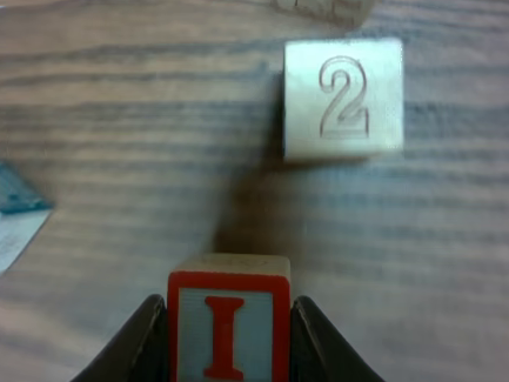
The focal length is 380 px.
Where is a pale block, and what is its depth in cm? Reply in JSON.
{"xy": [342, 73], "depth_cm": 9.8}
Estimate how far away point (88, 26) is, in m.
0.140
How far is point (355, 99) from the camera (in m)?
0.098
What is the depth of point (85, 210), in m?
0.139
